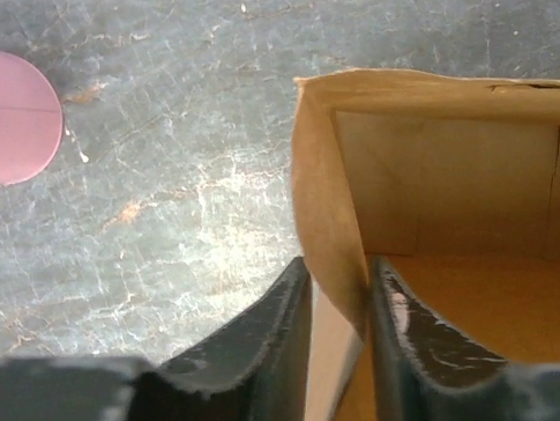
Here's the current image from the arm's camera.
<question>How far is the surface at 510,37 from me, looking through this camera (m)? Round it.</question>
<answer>0.37 metres</answer>
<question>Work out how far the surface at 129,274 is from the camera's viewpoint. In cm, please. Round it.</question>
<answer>45 centimetres</answer>
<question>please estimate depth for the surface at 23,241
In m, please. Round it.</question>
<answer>0.45 metres</answer>
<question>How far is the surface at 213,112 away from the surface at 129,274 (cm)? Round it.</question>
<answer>16 centimetres</answer>
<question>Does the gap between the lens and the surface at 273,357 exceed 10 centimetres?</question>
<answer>No</answer>
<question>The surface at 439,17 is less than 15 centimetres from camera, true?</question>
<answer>No</answer>
